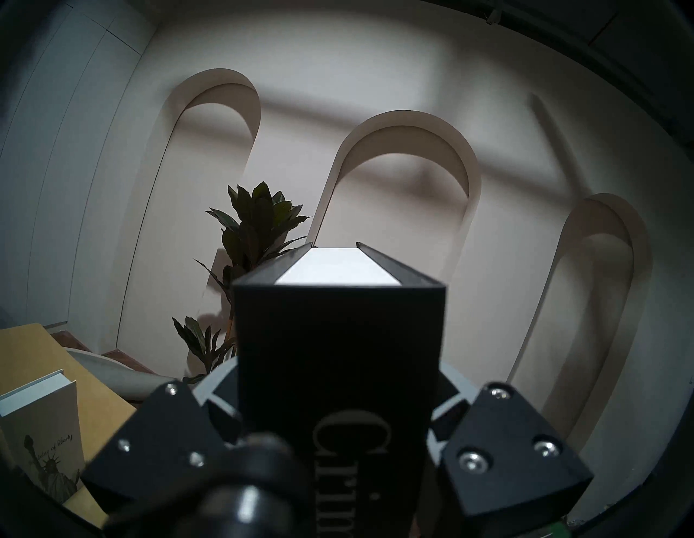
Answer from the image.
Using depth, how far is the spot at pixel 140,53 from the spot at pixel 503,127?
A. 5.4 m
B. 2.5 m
B
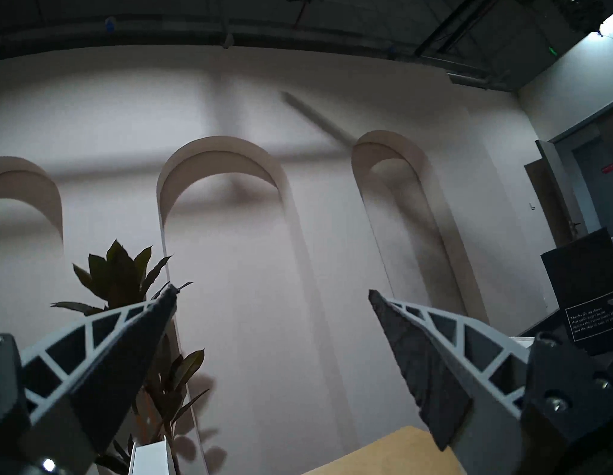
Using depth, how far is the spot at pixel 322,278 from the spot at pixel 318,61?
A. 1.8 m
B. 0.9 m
A
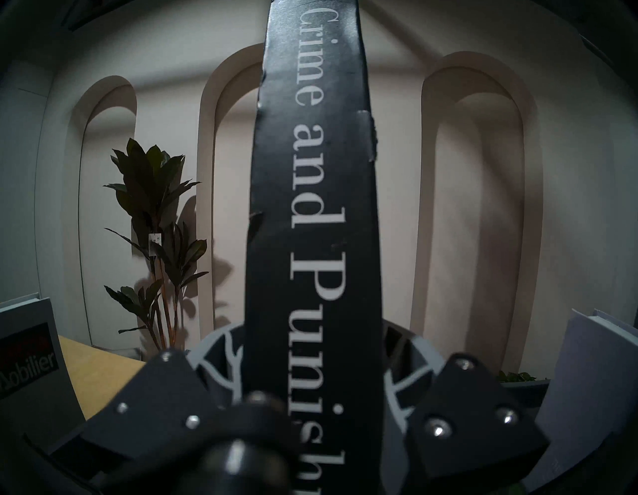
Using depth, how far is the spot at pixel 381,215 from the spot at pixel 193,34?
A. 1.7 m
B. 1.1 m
A
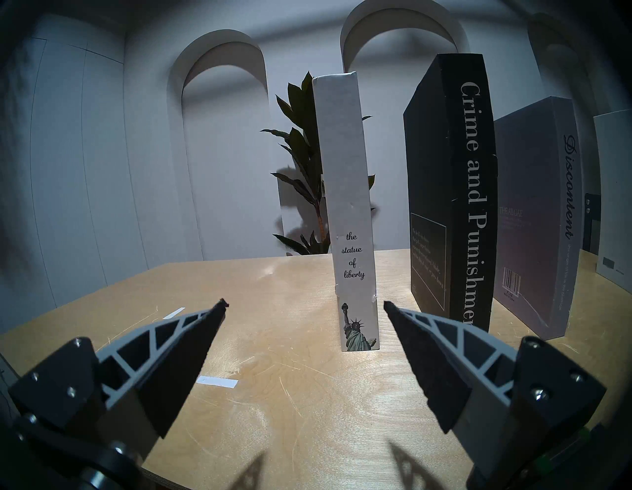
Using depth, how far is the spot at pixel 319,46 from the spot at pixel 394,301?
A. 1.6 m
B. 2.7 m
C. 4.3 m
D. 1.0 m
A
